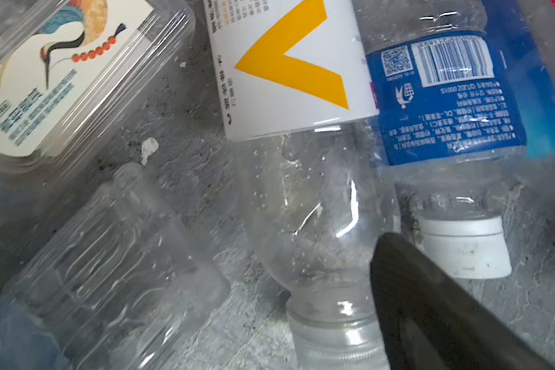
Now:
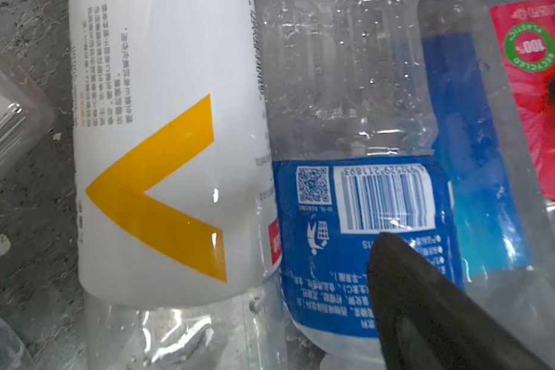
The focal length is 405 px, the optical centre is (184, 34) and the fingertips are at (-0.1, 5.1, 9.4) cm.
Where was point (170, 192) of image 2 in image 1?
[302, 52]
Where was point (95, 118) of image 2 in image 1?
[238, 14]
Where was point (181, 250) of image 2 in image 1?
[315, 89]
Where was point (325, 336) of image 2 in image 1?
[418, 166]
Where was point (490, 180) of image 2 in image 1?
[534, 62]
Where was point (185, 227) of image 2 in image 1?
[316, 73]
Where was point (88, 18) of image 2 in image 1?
out of view
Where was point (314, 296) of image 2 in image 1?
[407, 138]
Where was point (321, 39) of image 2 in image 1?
out of view
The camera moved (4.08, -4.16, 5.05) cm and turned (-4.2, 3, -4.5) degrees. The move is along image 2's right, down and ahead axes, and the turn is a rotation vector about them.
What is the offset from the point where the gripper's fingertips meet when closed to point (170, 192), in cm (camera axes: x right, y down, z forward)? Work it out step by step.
Same point in image 1: (302, 52)
Lens distortion: small
Corrected for the turn = (302, 52) rotated by (4.2, -3, 4.5) degrees = (279, 31)
Disparity in y = 31 - 192 = -161 px
Pixels from centre = 31 - 34 = -3 px
Depth = (focal length * move down - pixels from centre * move ahead) / disparity = (405 * (-4.16) - (-3) * 5.05) / (-161) = (-1684.8 - (-15.15)) / (-161) = -1669.65 / (-161) = 10.4 cm
Right of the camera: about -0.4 cm
Down from the camera: about 3.8 cm
From the fingertips = (right, down, depth) - fingertips = (-0.4, 3.8, 10.4) - (-0.1, 5.1, 9.4) = (-0.3, -1.3, 1.0) cm
If I closed now, would that point be between the fingertips? maybe
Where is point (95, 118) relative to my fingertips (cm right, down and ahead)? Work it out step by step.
Same point in image 1: (238, 14)
Lens distortion: small
Corrected for the turn = (238, 14) rotated by (4.2, -3, 4.5) degrees = (219, -12)
Disparity in y = -12 - 118 = -130 px
Pixels from centre = -12 - 34 = -46 px
Depth = (focal length * move down - pixels from centre * move ahead) / disparity = (405 * (-4.16) - (-46) * 5.05) / (-130) = (-1684.8 - (-232.3)) / (-130) = -1452.5 / (-130) = 11.2 cm
Right of the camera = (x - centre x) * depth / focal length = (95 - 184) * 11.2 / 405 = -2.5 cm
Down from the camera = (y - centre y) * depth / focal length = (118 - 34) * 11.2 / 405 = 2.3 cm
From the fingertips = (right, down, depth) - fingertips = (-2.5, 2.3, 11.2) - (-0.1, 5.1, 9.4) = (-2.4, -2.8, 1.8) cm
If I closed now, would that point be between the fingertips? no
